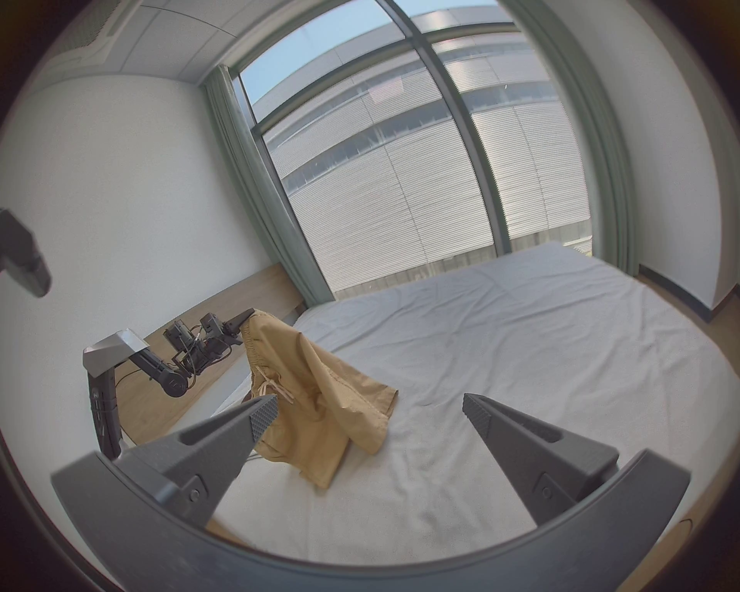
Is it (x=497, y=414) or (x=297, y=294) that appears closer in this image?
(x=497, y=414)

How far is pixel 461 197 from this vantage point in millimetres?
1207

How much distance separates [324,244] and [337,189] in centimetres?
44.8

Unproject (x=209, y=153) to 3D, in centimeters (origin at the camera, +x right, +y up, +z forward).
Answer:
(-129.9, 116.0, 112.0)

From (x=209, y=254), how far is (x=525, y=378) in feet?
5.461

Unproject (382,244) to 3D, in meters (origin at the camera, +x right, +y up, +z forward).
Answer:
(0.100, 0.385, 1.459)

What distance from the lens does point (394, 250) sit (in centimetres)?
145.8

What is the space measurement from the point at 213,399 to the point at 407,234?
1.586 m

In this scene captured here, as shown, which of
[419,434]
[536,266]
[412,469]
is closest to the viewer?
[412,469]

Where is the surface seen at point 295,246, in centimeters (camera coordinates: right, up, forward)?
(-56.6, 38.5, 145.6)

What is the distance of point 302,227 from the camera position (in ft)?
5.135

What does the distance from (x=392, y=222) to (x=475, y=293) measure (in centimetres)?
79.6

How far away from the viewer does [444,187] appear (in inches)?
47.60

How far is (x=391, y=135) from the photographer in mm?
1142

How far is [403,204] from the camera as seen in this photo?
51.84 inches

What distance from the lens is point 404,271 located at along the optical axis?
4.912ft

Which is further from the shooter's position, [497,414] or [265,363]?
[265,363]

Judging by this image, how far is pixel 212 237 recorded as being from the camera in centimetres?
111.3

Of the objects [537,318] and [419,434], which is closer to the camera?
[419,434]

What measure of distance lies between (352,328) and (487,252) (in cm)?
109.6

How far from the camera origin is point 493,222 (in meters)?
1.161

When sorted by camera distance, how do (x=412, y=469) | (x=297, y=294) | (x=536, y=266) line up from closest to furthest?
(x=412, y=469), (x=536, y=266), (x=297, y=294)

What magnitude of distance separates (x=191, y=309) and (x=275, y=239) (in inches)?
32.37
